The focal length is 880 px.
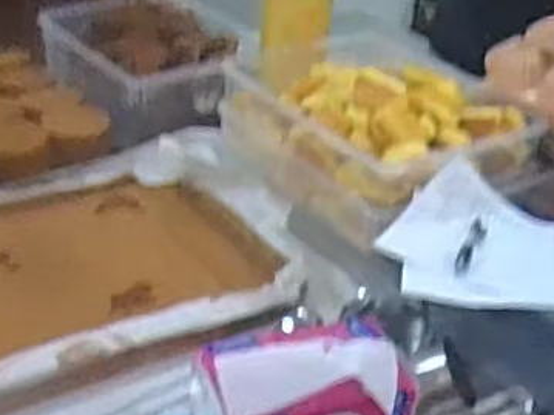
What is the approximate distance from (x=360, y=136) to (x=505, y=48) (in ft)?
0.972

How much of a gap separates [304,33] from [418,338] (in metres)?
0.494

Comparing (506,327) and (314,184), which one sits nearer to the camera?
(506,327)

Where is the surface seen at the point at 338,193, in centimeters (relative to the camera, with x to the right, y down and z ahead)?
(7.4, -1.7, 106.1)

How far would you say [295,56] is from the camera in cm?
125.5

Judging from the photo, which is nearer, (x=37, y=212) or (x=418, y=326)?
(x=418, y=326)

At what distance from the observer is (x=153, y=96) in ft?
4.215

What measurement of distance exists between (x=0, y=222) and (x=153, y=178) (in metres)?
0.215

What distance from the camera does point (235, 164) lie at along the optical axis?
1.204m

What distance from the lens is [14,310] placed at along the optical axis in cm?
95.1

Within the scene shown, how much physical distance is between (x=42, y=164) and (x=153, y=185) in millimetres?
152

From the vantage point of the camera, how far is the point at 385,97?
3.427ft

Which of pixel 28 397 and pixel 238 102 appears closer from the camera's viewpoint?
pixel 28 397

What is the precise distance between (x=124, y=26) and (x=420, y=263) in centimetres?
66.4

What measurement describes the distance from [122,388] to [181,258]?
0.231 m

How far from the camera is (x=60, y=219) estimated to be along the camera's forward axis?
108.7cm

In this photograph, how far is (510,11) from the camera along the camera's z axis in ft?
5.299

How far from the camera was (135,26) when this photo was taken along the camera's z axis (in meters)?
1.308

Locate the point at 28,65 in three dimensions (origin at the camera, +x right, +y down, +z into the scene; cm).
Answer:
(-40.5, -23.1, 141.3)

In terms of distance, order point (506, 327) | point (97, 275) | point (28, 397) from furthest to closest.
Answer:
point (97, 275) → point (506, 327) → point (28, 397)

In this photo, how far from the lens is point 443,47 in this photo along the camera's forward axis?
5.733 ft

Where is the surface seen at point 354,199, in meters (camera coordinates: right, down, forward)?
(0.090, -0.009, 1.034)

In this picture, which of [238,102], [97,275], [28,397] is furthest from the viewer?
[238,102]
